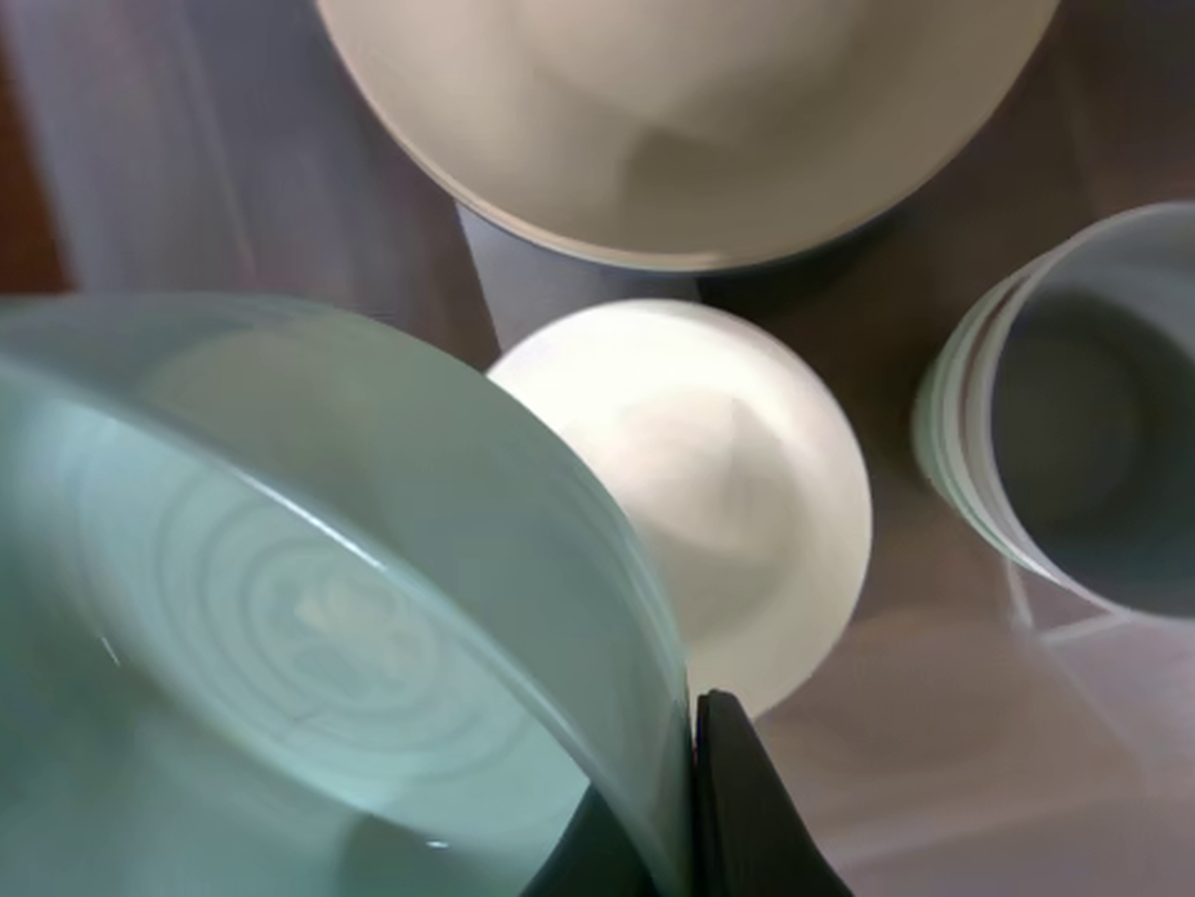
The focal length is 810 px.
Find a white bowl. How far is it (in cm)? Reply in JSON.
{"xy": [695, 412], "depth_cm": 26.2}
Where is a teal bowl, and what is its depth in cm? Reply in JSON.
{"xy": [290, 669], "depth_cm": 12.7}
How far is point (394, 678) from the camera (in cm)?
12.7
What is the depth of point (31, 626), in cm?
11.7
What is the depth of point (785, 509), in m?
0.258
